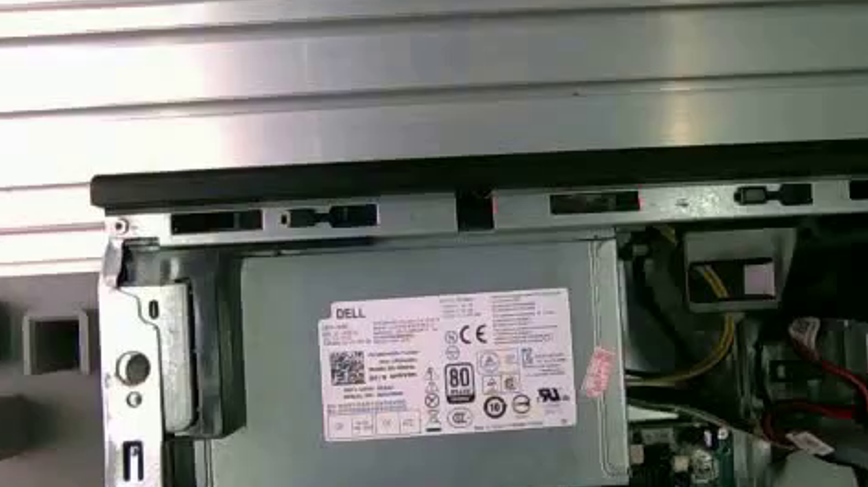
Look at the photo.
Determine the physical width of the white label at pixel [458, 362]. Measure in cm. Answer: approximately 4.2 cm
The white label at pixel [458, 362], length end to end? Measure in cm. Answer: approximately 7.7 cm
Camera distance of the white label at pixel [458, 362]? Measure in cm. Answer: approximately 22.3 cm
